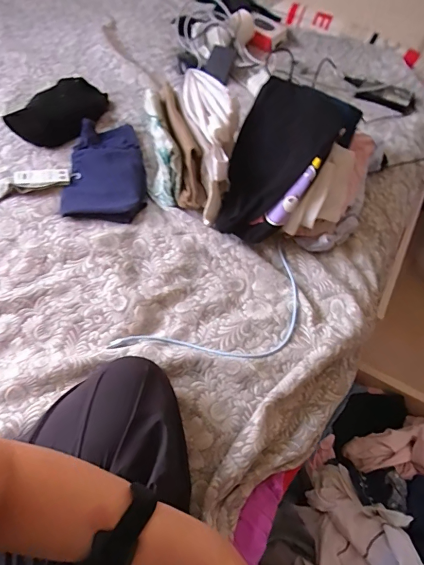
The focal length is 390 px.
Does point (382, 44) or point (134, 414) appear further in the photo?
point (382, 44)

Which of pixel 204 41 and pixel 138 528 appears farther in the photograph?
pixel 204 41

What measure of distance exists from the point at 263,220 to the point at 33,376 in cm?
46.6

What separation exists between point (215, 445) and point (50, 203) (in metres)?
0.58

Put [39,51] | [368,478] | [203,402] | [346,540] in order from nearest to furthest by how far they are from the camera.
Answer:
[203,402], [346,540], [368,478], [39,51]

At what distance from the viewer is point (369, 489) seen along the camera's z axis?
2.532ft

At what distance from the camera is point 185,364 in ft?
2.06

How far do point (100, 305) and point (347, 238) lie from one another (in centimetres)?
50.9

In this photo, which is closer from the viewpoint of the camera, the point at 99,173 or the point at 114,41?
the point at 99,173

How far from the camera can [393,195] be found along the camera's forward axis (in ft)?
2.89

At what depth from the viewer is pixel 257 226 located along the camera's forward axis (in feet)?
2.36

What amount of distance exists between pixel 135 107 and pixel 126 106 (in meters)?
0.02

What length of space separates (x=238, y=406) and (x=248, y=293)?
0.711 ft

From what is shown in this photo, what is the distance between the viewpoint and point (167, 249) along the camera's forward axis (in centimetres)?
77.5

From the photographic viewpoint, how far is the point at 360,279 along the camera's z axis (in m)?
0.75

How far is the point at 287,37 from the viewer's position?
1.24 metres

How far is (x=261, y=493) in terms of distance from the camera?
0.55 m

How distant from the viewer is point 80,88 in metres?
0.97

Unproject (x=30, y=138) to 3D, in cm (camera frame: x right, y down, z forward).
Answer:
(-42.7, -33.8, 91.4)

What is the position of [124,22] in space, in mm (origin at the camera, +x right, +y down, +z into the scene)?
(-280, -829, 1237)

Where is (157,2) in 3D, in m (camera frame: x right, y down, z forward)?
(-0.180, -0.929, 1.290)

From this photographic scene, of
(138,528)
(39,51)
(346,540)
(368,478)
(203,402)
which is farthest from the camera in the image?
(39,51)

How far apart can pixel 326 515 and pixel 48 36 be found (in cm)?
145.9
